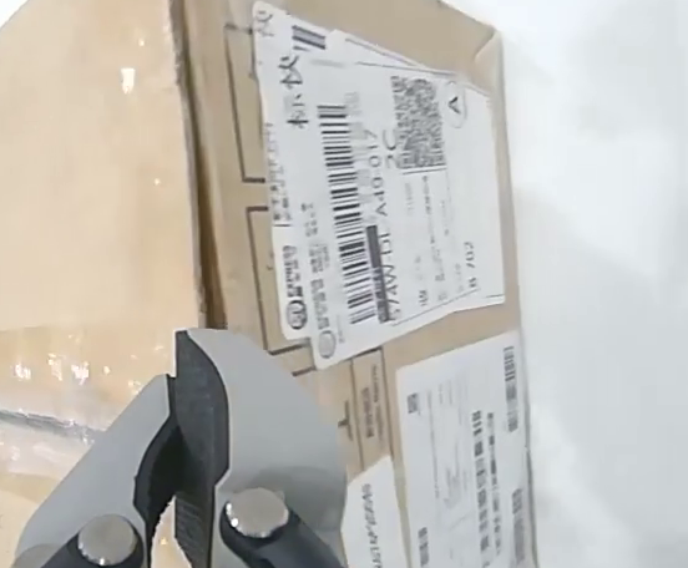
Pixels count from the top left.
Query: Judging from the image, how far is the surface at (x=541, y=28) from the box at (x=117, y=209)? Roughly is fine.
Result: 17cm.
Query: Judging from the image, how far is the surface at (x=637, y=333) from the surface at (x=222, y=303)? Roughly is fine.
Result: 16cm.
Query: Judging from the image, how far is the surface at (x=15, y=85) from the surface at (x=182, y=84)? Roughly is fine.
Result: 8cm.
Query: Judging from the image, how far is the surface at (x=329, y=380) from the surface at (x=431, y=292)? Roughly is fine.
Result: 6cm.
Query: What's the camera's distance to the box at (x=117, y=209)? Roughly is fine.
Result: 15cm.
Query: Camera distance of the surface at (x=15, y=85)? Roughly is fine.
Result: 17cm.
Query: Is the separation between the surface at (x=431, y=292) and the camera under 10cm? Reply YES or NO.
Result: NO.
Query: From this vantage point, how far off is the surface at (x=541, y=28)? Roughly is fine.
Result: 24cm.
